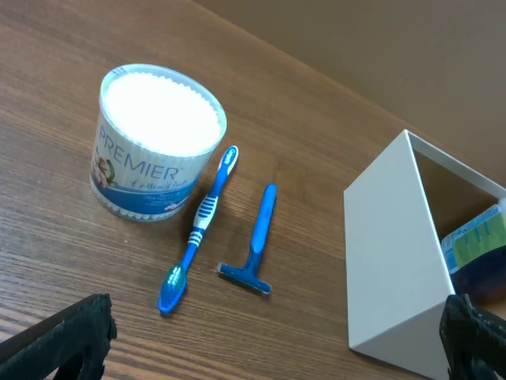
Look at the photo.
Operator: How far is the printed label at (146, 179) laterally from where the fingertips are?
Robot: left: 8.4 cm
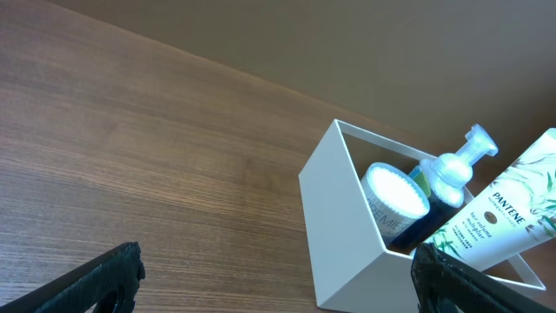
Operator: How far is the Pantene tube at (505, 223) laterally from where the fingertips are?
Robot: right: 20.9 cm
